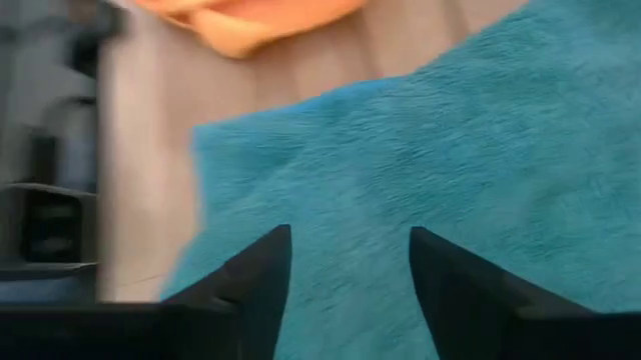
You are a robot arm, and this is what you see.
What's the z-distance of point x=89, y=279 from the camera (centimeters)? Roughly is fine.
18 centimeters
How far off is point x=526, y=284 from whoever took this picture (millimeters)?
67 millimeters
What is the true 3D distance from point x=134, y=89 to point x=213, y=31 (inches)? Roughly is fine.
3 inches
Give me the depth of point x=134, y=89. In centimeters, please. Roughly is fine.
21 centimeters
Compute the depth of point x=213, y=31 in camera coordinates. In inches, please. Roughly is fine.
7 inches
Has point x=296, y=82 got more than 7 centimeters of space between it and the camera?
yes
